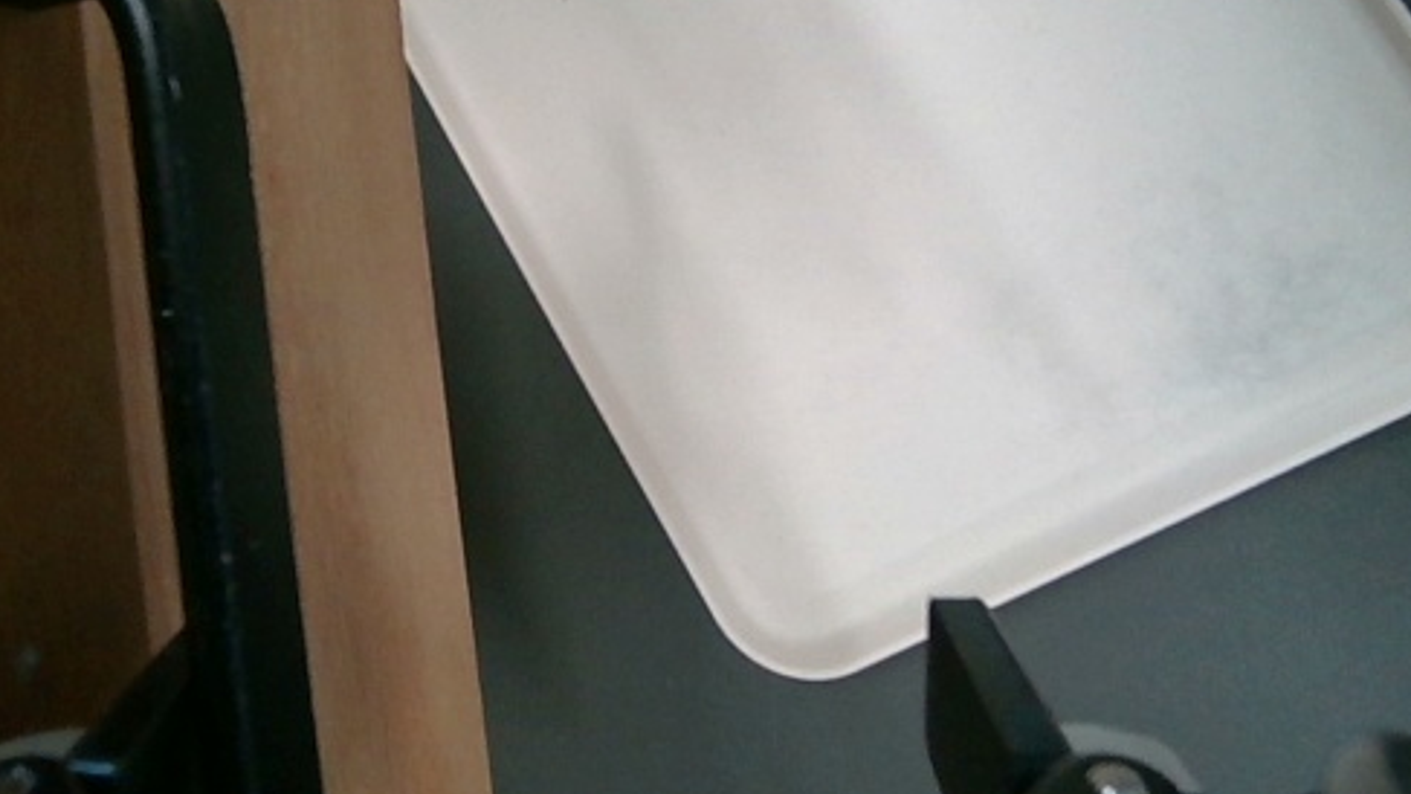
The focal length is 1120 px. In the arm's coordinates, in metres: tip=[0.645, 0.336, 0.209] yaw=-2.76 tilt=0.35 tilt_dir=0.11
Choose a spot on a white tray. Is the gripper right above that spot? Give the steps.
White tray: pixel (980, 178)
Spot straight below the gripper: (860, 371)
Offset right in the image ≈ 0.038 m
Offset up in the image ≈ 0.063 m
Image right, in the arm's axes = (cos(yaw), sin(yaw)) = (cos(-2.76), sin(-2.76)) = (-0.928, -0.372)
Image up, in the arm's axes = (-sin(yaw), cos(yaw)) = (0.372, -0.928)
Move = offset right × image right + offset up × image up = 0.038 × (-0.928, -0.372) + 0.063 × (0.372, -0.928) = (-0.012, -0.073) m
Target = tip + move = (0.645, 0.336) + (-0.012, -0.073) = (0.633, 0.263) m
Length of the move = √((-0.012)² + (-0.073)²) = 0.074 m
Lined up (within 0.02 m)? 0.074 ≥ 0.02, so no
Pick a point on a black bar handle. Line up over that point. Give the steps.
Black bar handle: pixel (247, 647)
Spot straight below the gripper: (860, 371)
Offset right in the image ≈ -0.023 m
Offset up in the image ≈ 0.009 m (as if seen from straight overhead; perspective puts the point's pixel below the landing spot)
Image right, in the arm's axes = (cos(yaw), sin(yaw)) = (cos(-2.76), sin(-2.76)) = (-0.928, -0.372)
Image up, in the arm's axes = (-sin(yaw), cos(yaw)) = (0.372, -0.928)
Move = offset right × image right + offset up × image up = -0.023 × (-0.928, -0.372) + 0.009 × (0.372, -0.928) = (0.025, 0.000) m
Target = tip + move = (0.645, 0.336) + (0.025, 0.000) = (0.670, 0.336) m
Length of the move = √(0.025² + 0.000²) = 0.025 m
Already lined up (within 0.02 m)? 0.025 ≥ 0.02, so no
